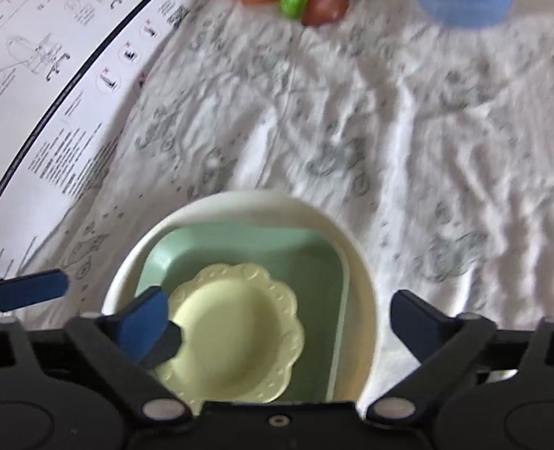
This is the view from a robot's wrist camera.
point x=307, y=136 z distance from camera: 29.4 cm.
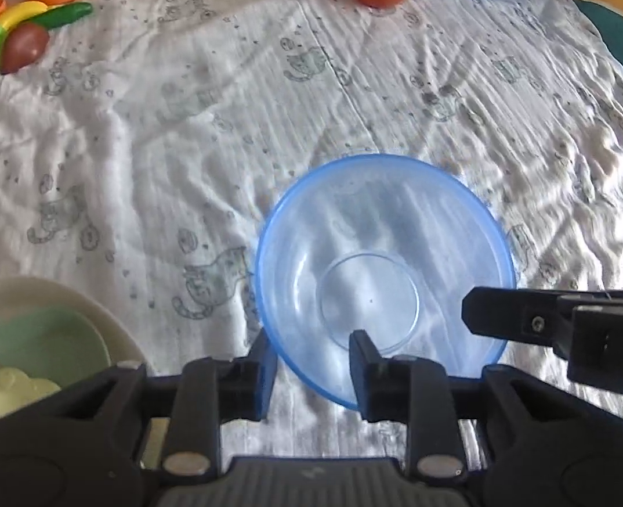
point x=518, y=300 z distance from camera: 13.0 cm.
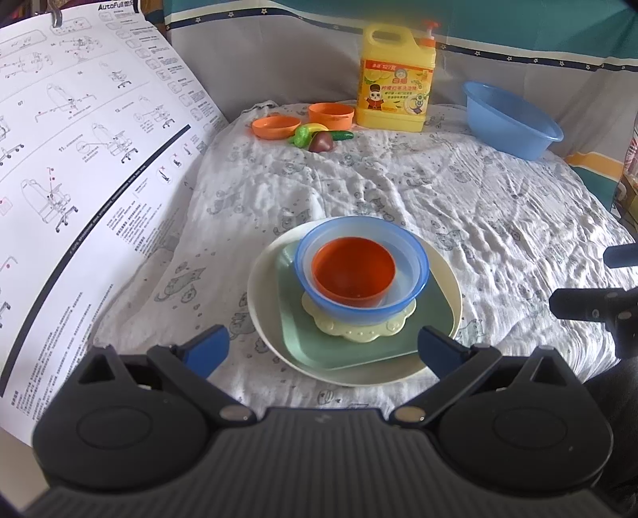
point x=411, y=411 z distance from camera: 6.2 cm.
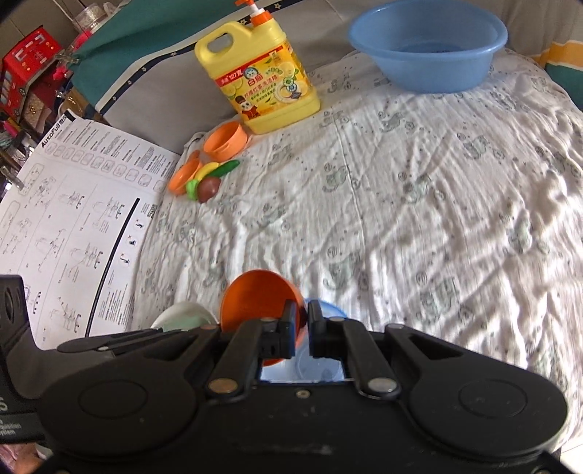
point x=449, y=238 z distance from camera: 23.8 cm.
